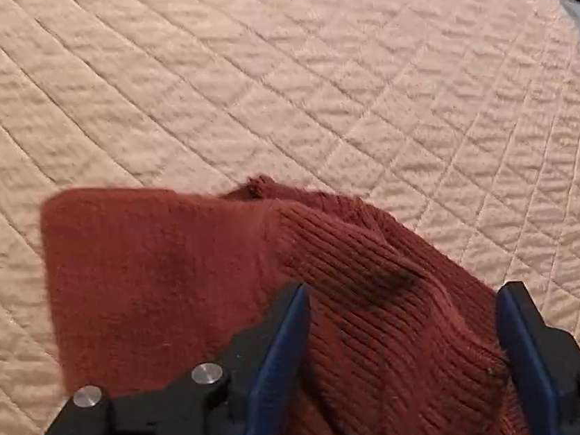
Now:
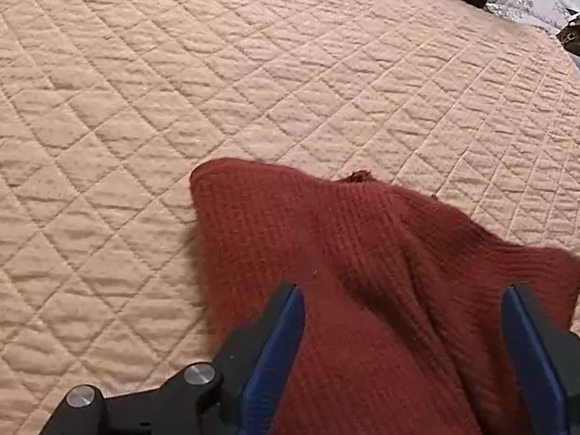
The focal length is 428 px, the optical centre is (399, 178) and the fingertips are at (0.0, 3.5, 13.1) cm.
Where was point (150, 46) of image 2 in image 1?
[28, 53]
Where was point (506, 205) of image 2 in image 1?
[472, 194]
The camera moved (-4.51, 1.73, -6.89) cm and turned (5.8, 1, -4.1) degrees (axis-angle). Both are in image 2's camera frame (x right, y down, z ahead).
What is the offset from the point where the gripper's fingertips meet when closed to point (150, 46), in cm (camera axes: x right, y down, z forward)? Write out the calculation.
Match in image 1: (28, 53)
Lens distortion: too large to triangulate
Estimated depth ~ 24.1 cm
Right of the camera ~ -16.6 cm
Down from the camera ~ -8.8 cm
From the fingertips = (right, down, depth) - fingertips = (-16.6, -8.8, 24.1) - (0.0, 3.5, 13.1) = (-16.6, -12.3, 11.0) cm
Between the fingers? no
